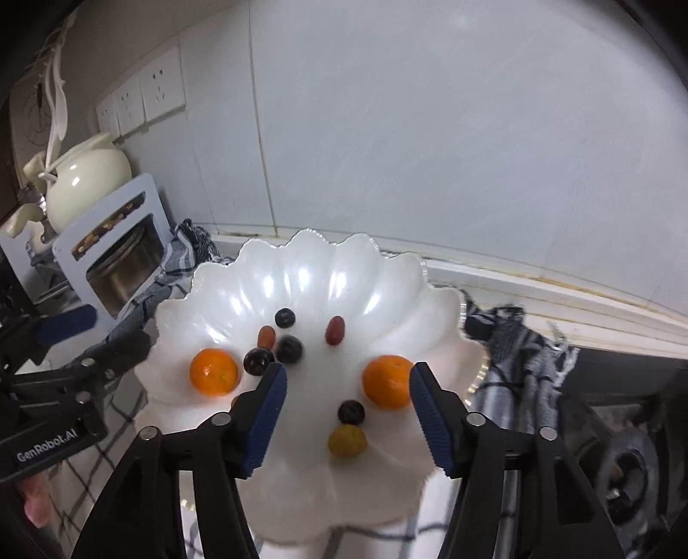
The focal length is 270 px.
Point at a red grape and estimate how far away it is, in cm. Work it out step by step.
Location: (335, 330)
Edge pixels: (335, 316), (335, 345)
Size in the image = 345 − 316 = 29 px
Real size ≈ 2.9 cm
Distance from the camera = focal length × real size ÷ size in the image = 270 × 2.9 ÷ 29 = 27.0 cm
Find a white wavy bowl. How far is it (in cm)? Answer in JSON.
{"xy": [309, 266], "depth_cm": 28.7}
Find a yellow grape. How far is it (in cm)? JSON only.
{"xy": [347, 441], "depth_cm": 16.8}
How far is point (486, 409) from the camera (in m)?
0.188
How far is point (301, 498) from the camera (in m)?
0.140
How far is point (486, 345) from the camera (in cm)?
22.9
